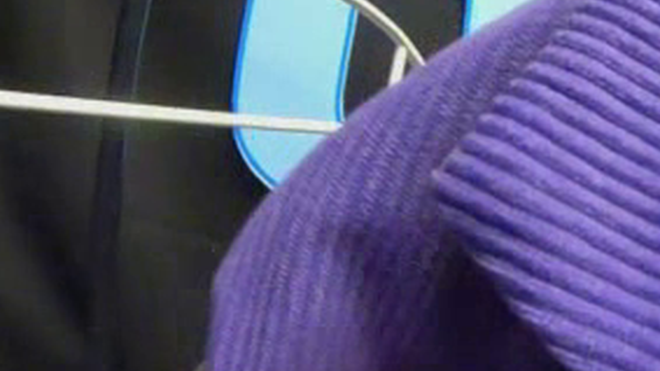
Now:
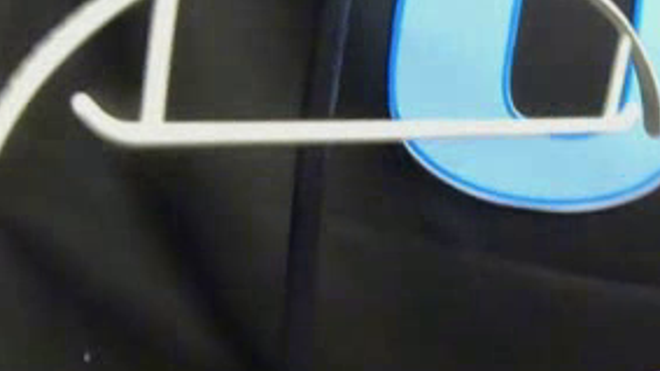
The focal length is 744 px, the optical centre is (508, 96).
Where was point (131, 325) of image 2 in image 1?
[6, 328]
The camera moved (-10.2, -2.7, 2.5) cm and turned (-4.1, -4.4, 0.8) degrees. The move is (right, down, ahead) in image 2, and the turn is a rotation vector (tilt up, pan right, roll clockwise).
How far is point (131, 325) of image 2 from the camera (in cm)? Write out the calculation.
Same point in image 1: (6, 328)
Lens distortion: too large to triangulate
Depth ≈ 71.1 cm
